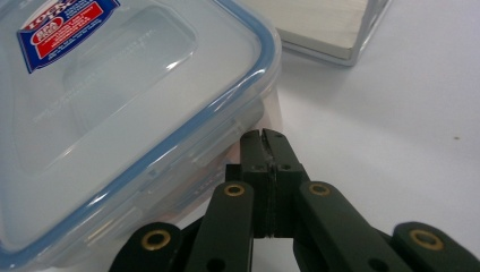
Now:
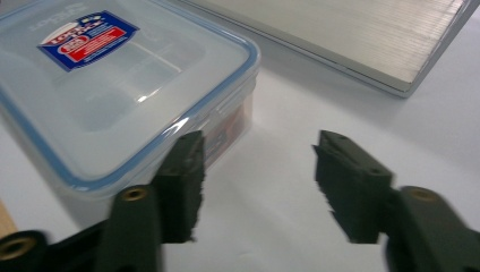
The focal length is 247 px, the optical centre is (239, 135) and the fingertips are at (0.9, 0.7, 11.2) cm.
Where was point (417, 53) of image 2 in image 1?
[359, 12]
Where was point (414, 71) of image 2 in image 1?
[355, 34]
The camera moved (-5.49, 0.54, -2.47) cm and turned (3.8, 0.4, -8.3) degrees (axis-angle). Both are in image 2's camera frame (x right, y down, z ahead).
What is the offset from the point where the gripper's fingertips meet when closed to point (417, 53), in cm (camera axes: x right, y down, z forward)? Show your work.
Match in image 1: (359, 12)
Lens distortion: small
Corrected for the turn = (359, 12) rotated by (-3.8, -0.4, 8.3) degrees = (368, 50)
Shift in x = 368 - 417 = -49 px
Pixels from centre = 368 - 239 = 129 px
Depth = (focal length * move right - pixels from centre * move ahead) / shift = (247 * (-5.49) - 129 * (-2.47)) / (-49) = (-1356.03 - (-318.63)) / (-49) = -1037.4 / (-49) = 21.2 cm
Right of the camera = (x - centre x) * depth / focal length = (417 - 239) * 21.2 / 247 = 15.3 cm
Down from the camera = (y - centre y) * depth / focal length = (53 - 135) * 21.2 / 247 = -7.0 cm
From the fingertips = (right, down, depth) - fingertips = (15.3, -7.0, 21.2) - (0.9, 0.7, 11.2) = (14.4, -7.7, 10.0) cm
Between the fingers? no
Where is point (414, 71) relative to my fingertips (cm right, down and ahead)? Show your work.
Match in image 1: (355, 34)
Lens distortion: small
Corrected for the turn = (355, 34) rotated by (-3.8, -0.4, 8.3) degrees = (362, 70)
Shift in x = 362 - 414 = -52 px
Pixels from centre = 362 - 239 = 123 px
Depth = (focal length * move right - pixels from centre * move ahead) / shift = (247 * (-5.49) - 123 * (-2.47)) / (-52) = (-1356.03 - (-303.81)) / (-52) = -1052.22 / (-52) = 20.2 cm
Right of the camera ~ 14.6 cm
Down from the camera ~ -5.2 cm
From the fingertips = (right, down, depth) - fingertips = (14.6, -5.2, 20.2) - (0.9, 0.7, 11.2) = (13.7, -5.9, 9.0) cm
Between the fingers? no
